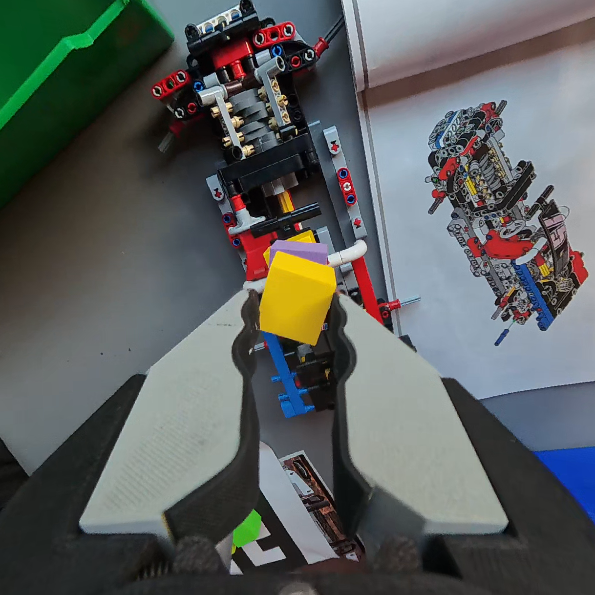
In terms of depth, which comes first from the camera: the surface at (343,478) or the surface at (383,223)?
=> The surface at (343,478).
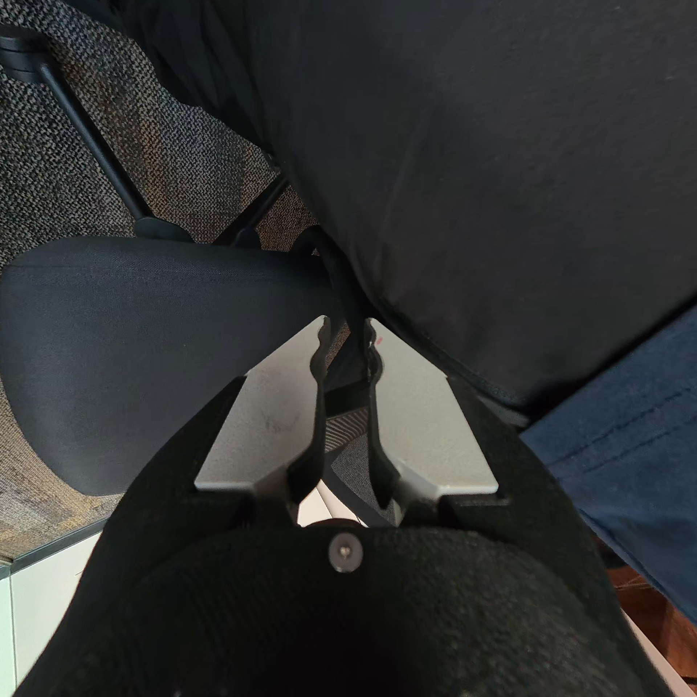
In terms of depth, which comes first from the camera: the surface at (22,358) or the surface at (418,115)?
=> The surface at (418,115).
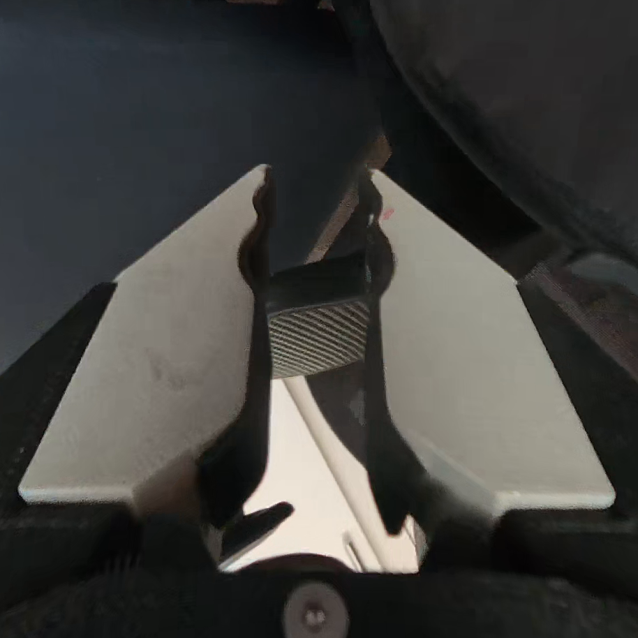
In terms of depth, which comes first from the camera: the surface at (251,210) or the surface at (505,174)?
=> The surface at (251,210).
